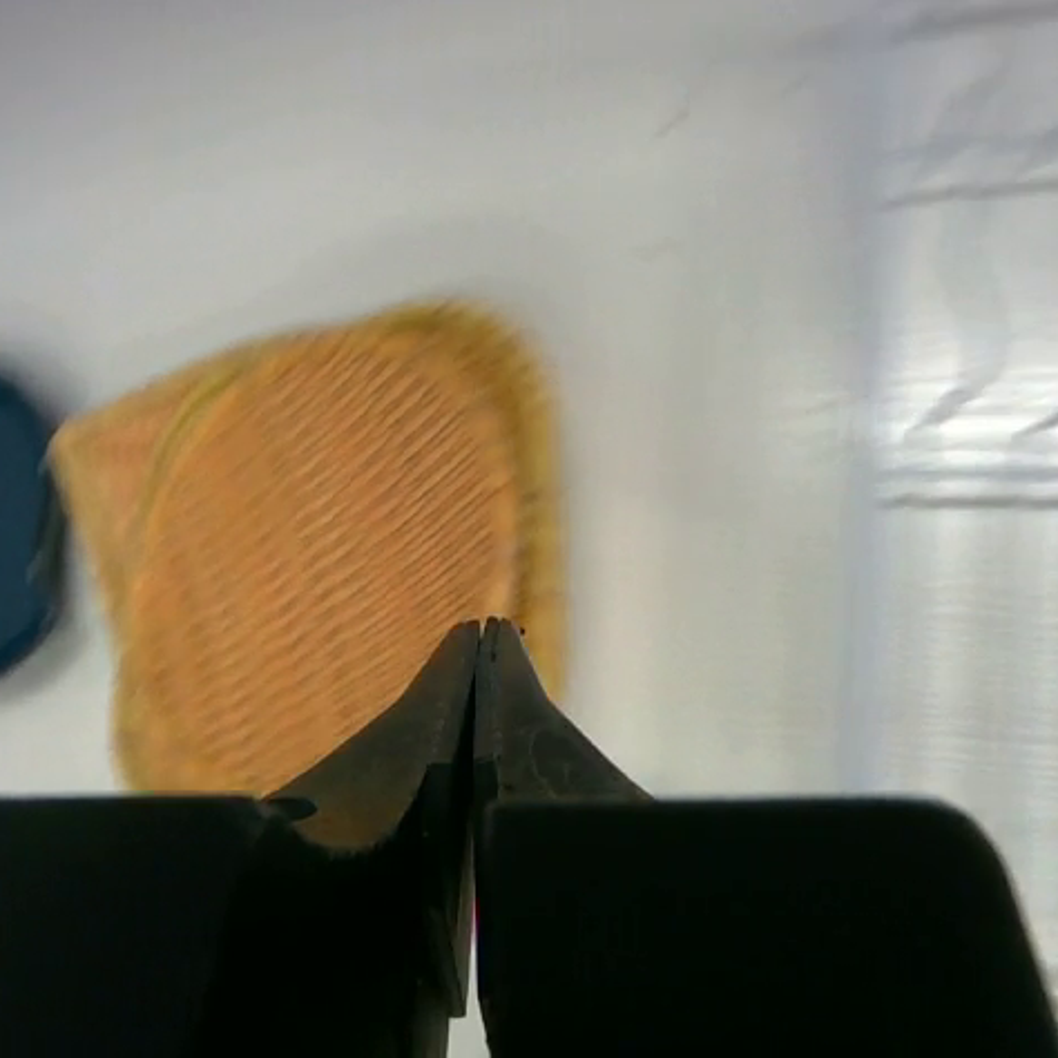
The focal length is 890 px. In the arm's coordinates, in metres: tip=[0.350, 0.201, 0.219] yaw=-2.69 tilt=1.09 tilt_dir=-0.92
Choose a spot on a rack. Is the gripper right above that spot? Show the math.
Rack: pixel (1047, 547)
Going straight down, the gripper lands at: (685, 664)
Offset right in the image ≈ 0.122 m
Offset up in the image ≈ 0.035 m
Image right, in the arm's axes = (cos(yaw), sin(yaw)) = (cos(-2.69), sin(-2.69)) = (-0.900, -0.436)
Image up, in the arm's axes = (-sin(yaw), cos(yaw)) = (0.436, -0.900)
Move = offset right * image right + offset up * image up = 0.122 * (-0.900, -0.436) + 0.035 * (0.436, -0.900) = (-0.095, -0.085) m
Goal = tip + move = (0.350, 0.201) + (-0.095, -0.085) = (0.255, 0.116) m
Length of the move = sqrt((-0.095)^2 + (-0.085)^2) = 0.127 m
Lined up (within 0.02 m)? 0.127 >= 0.02, so no
